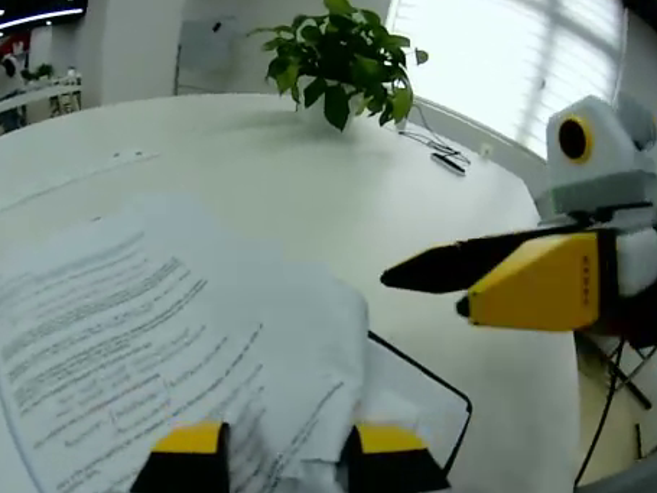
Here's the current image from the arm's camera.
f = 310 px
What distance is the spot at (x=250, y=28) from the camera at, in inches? 88.8 in
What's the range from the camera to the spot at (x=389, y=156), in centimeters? 64.3 cm
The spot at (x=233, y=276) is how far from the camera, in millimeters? 190 mm
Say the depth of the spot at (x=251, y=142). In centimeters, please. 49.2 cm
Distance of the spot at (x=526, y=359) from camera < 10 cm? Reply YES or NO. NO
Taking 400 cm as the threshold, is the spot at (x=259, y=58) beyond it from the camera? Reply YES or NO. NO
